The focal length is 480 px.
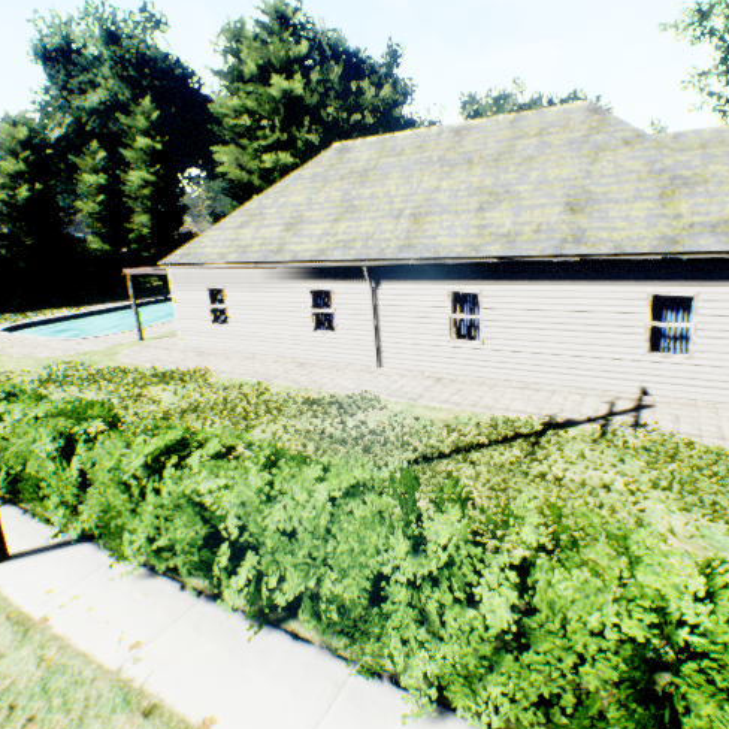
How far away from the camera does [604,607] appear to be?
11.5 ft

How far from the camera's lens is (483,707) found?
4.10m

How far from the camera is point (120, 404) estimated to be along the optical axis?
13815 mm

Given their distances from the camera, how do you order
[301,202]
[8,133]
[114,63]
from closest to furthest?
[301,202] < [8,133] < [114,63]

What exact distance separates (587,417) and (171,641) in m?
8.63

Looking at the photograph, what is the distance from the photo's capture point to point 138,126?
42.5m

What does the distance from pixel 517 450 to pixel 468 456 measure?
0.99 m

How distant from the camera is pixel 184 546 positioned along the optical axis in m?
6.18

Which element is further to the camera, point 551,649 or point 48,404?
point 48,404

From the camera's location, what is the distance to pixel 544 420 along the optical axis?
405 inches

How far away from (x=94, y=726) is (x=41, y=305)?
41060 millimetres

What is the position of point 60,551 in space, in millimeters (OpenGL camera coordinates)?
(-4363, -2669, -7454)

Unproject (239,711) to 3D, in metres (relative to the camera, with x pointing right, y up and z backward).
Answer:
(-1.14, -3.20, -4.78)

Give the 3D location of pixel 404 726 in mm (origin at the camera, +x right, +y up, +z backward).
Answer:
(368, -3174, -4455)

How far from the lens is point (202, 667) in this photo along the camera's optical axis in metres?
5.30

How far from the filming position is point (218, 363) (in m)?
17.3

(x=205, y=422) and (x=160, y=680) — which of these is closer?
(x=160, y=680)

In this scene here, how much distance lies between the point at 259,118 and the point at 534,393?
40971 mm

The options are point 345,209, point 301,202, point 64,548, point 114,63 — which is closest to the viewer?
point 64,548

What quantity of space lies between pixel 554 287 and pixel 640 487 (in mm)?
5654

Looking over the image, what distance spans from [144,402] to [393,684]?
11.2m

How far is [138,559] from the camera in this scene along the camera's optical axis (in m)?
6.68

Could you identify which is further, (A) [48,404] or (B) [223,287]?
(B) [223,287]
